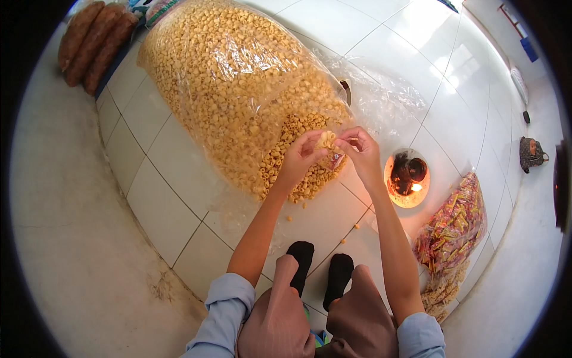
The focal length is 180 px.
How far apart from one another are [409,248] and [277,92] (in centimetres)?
46.4

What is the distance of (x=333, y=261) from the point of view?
1.772 feet

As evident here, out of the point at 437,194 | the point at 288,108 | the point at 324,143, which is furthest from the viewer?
the point at 437,194

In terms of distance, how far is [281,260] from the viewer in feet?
1.103

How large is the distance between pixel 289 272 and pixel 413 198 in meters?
0.483

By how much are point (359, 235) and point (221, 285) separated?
0.441m

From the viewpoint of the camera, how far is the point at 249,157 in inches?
18.74

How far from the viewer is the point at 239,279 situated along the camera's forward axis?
269 mm

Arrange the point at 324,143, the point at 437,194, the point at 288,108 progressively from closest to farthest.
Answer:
1. the point at 324,143
2. the point at 288,108
3. the point at 437,194

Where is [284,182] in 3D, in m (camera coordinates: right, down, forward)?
(-0.007, -0.007, 0.337)

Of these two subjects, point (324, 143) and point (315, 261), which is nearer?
point (324, 143)

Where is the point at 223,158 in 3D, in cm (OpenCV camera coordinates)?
(-17.7, -7.4, 46.7)

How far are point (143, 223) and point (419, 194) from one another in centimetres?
113.3

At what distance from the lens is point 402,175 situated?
0.501 m

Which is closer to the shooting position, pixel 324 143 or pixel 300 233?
pixel 324 143

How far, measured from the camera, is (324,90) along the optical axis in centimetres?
45.5

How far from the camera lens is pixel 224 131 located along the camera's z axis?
0.443m

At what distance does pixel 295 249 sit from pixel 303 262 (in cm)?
4.8

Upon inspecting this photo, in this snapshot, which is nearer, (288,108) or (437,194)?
(288,108)

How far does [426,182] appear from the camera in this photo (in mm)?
507

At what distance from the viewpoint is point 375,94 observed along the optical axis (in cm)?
48.4

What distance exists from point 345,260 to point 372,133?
0.401 metres

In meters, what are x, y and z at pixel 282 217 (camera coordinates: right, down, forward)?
(-0.020, 0.096, 0.553)
